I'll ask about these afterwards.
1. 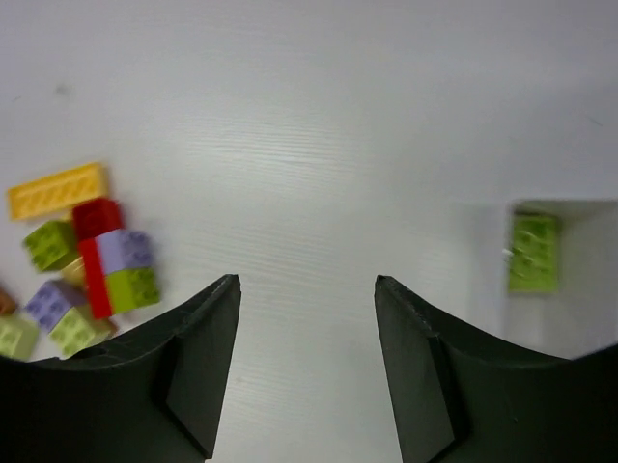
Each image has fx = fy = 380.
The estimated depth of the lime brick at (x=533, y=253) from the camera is 9.3 in.
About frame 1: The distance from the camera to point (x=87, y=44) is 13.3 in.
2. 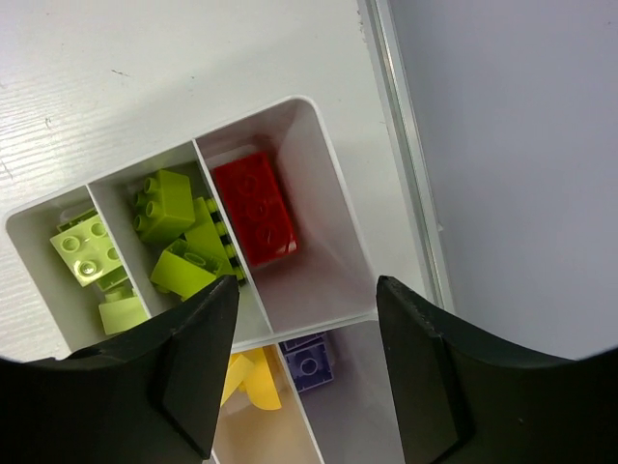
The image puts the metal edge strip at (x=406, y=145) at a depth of 12.8 in.
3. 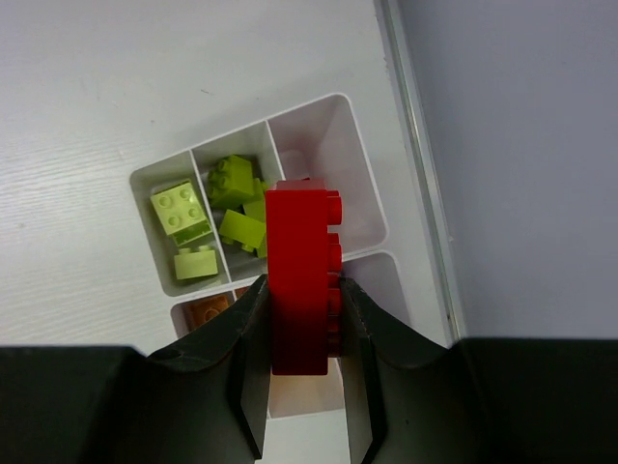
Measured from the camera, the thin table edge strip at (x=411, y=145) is 15.4 in away.
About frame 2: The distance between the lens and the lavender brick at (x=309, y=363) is 10.8 in.
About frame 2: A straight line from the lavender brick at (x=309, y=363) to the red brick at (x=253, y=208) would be 4.8 in long.
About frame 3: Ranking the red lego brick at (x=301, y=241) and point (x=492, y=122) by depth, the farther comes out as point (x=492, y=122).
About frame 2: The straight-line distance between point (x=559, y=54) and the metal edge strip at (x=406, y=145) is 5.2 in.
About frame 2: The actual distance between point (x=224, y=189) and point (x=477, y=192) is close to 7.7 in.
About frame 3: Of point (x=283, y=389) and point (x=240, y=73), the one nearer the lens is point (x=283, y=389).
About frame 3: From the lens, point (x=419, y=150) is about 15.6 in away.
